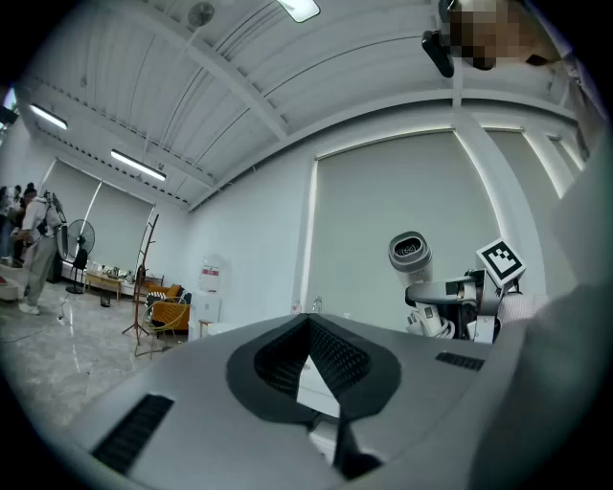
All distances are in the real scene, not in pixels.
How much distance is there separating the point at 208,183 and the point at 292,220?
226.2cm

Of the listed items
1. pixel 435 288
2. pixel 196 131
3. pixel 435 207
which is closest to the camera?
pixel 435 288

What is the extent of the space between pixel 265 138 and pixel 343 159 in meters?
1.103

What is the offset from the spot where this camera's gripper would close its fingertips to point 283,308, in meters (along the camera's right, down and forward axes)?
(-0.192, 0.456, 0.990)

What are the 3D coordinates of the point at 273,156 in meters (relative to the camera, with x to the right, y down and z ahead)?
(-0.480, -1.284, 1.866)

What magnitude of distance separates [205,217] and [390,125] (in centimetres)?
335.6

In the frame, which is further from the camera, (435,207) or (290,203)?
(290,203)

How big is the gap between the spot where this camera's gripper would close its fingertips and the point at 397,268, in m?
0.165

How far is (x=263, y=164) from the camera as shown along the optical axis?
193.8 centimetres

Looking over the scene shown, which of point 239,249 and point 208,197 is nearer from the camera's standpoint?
point 239,249

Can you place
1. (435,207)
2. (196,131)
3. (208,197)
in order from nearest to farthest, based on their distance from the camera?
(435,207), (196,131), (208,197)

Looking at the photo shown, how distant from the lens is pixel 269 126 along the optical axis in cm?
132.3

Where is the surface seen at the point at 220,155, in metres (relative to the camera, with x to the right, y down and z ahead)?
(-1.376, -1.442, 1.898)

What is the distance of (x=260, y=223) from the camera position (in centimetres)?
155.4

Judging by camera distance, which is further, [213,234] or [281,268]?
[213,234]

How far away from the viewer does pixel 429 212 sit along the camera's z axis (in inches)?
34.41

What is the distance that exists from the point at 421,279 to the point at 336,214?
3.703ft

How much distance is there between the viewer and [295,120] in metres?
1.402

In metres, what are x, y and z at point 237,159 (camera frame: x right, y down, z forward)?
(-1.118, -1.384, 1.991)

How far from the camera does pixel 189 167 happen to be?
2003 millimetres

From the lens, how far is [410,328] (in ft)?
0.626

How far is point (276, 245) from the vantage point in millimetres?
1330

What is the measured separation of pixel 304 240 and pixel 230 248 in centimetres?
108.3

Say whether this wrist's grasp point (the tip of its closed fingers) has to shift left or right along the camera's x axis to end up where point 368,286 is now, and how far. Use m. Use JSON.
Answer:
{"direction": "right", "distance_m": 0.436}

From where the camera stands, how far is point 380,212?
1.073m

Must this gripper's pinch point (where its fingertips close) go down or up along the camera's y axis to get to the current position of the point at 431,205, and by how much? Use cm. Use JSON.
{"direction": "up", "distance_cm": 35.7}

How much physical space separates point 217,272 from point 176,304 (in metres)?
1.126
